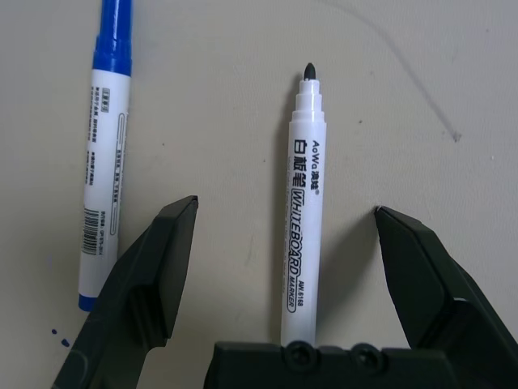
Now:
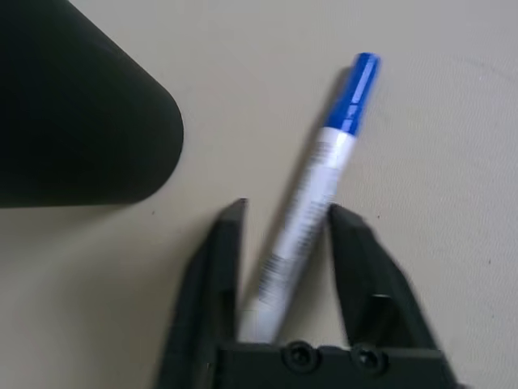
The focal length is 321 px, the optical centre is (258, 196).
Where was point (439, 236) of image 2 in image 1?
[235, 161]
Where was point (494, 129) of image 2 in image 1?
[256, 49]
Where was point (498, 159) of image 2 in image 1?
[265, 78]
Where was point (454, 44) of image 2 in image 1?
out of view
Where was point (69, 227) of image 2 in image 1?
out of view
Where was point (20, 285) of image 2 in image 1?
out of view
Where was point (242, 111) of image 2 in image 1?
[29, 84]
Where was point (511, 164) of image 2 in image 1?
[277, 81]
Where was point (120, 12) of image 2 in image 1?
out of view
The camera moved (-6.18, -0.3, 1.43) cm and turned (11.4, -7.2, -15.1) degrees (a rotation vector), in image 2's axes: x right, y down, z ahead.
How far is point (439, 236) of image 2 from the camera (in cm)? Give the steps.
Same point in image 1: (235, 161)
Lens distortion: small
Without the rotation = (235, 161) rotated by (-11.4, 7.2, 15.1) degrees = (277, 225)
Disparity in x = 277 - 439 = -162 px
Pixels from centre = 277 - 258 = 19 px
Depth = (focal length * move right - pixels from centre * move ahead) / disparity = (321 * (-6.18) - 19 * 1.43) / (-162) = (-1983.78 - 27.17) / (-162) = -2010.95 / (-162) = 12.4 cm
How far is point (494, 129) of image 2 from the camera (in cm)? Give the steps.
Same point in image 1: (256, 49)
Lens distortion: small
Without the rotation = (256, 49) rotated by (-11.4, 7.2, 15.1) degrees = (323, 128)
Disparity in x = 323 - 494 = -171 px
Pixels from centre = 323 - 258 = 65 px
Depth = (focal length * move right - pixels from centre * move ahead) / disparity = (321 * (-6.18) - 65 * 1.43) / (-171) = (-1983.78 - 92.95) / (-171) = -2076.73 / (-171) = 12.1 cm
